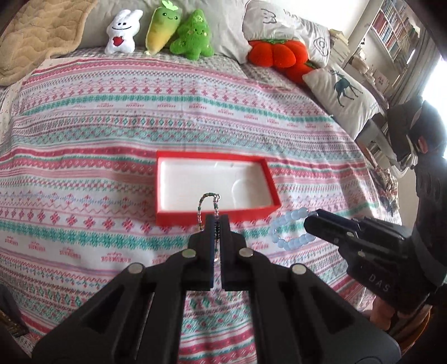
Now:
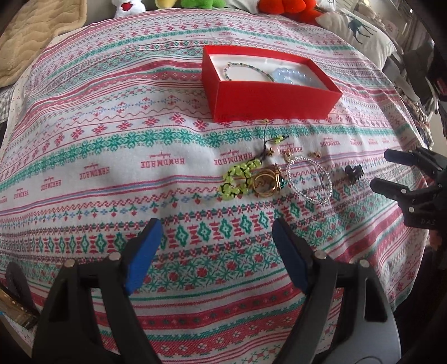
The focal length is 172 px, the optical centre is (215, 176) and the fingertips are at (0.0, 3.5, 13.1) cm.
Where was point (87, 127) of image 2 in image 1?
[62, 214]
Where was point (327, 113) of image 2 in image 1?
[267, 214]
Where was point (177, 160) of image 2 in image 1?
[125, 259]
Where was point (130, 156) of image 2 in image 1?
[94, 252]
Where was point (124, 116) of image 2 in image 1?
[89, 211]
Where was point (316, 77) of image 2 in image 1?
[264, 180]
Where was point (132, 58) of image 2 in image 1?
[101, 135]
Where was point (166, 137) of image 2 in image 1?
[118, 242]
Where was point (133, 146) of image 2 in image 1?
[96, 245]
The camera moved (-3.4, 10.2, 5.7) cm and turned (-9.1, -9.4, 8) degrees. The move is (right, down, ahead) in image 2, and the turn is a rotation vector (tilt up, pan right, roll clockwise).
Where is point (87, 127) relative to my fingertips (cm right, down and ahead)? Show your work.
In image 1: (62, 214)
Lens distortion: too large to triangulate
Depth by eye ≈ 14.1 cm
Right of the camera ≈ -13.8 cm
Down from the camera ≈ -5.3 cm
Offset = (right, down, depth) − fingertips = (-13.8, -5.3, 14.1) − (0.0, 3.5, 13.1) = (-13.8, -8.8, 1.0) cm
Between the fingers? no
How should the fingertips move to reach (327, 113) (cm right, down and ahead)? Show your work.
In image 1: (267, 214)
Lens distortion: too large to triangulate
Depth by eye ≈ 20.2 cm
Right of the camera ≈ 16.5 cm
Down from the camera ≈ -9.3 cm
Offset = (right, down, depth) − fingertips = (16.5, -9.3, 20.2) − (0.0, 3.5, 13.1) = (16.5, -12.8, 7.1) cm
Between the fingers? no
